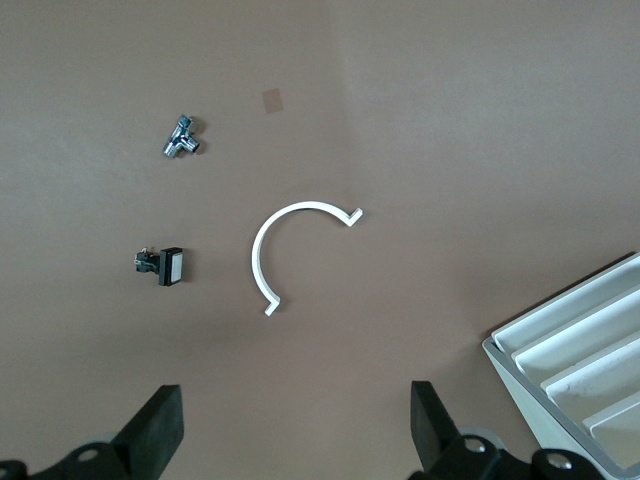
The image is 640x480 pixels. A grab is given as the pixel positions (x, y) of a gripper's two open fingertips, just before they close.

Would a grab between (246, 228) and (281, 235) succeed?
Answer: Yes

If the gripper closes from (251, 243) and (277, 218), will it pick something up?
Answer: No

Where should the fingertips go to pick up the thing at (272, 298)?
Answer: [[261, 215], [277, 230]]

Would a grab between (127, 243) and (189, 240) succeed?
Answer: No

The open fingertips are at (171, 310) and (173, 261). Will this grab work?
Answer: No

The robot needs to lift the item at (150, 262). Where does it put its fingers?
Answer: [[165, 239], [167, 290]]

